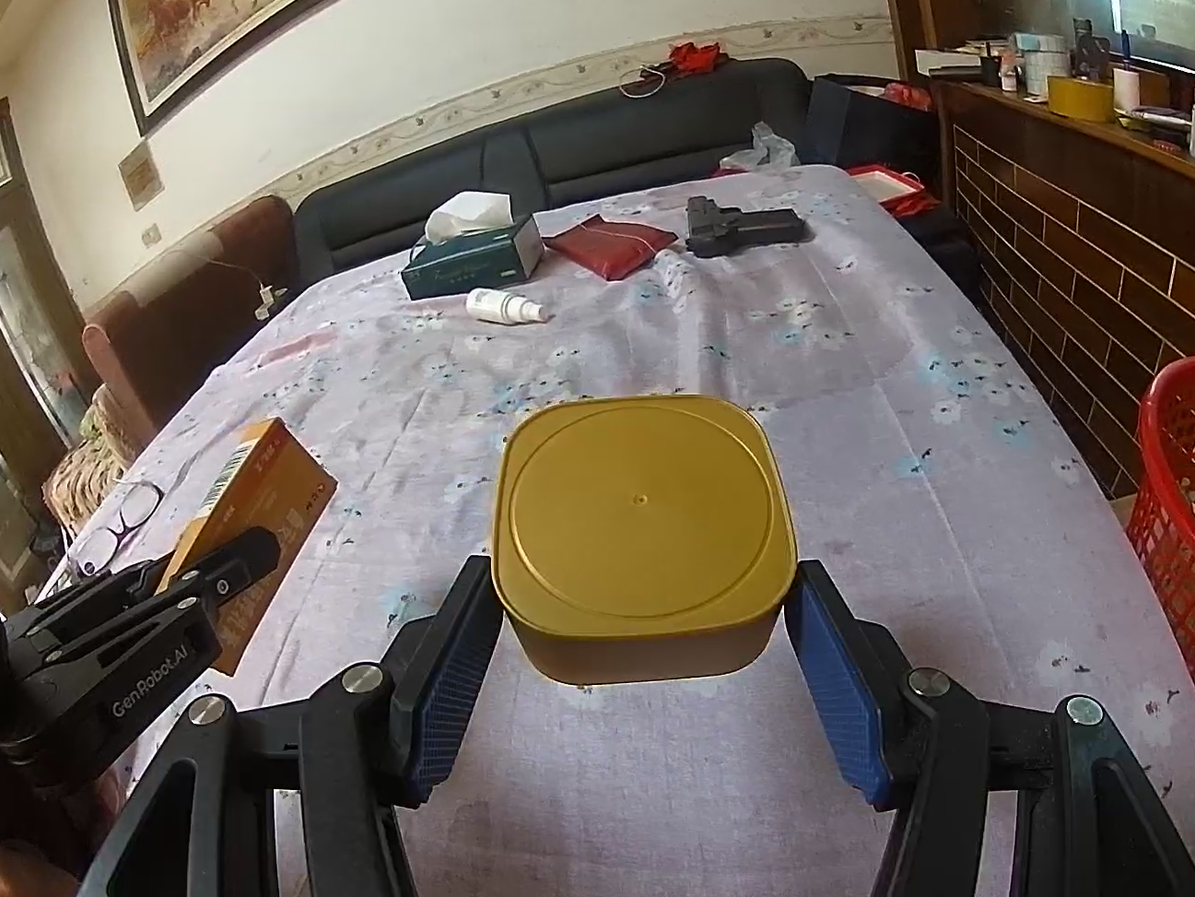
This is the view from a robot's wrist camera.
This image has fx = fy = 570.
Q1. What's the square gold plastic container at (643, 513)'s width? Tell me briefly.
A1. To grasp the square gold plastic container at (643, 513), the gripper must open about 65 mm.

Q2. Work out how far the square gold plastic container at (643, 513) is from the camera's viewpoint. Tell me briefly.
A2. The range from the camera to the square gold plastic container at (643, 513) is 119 mm.

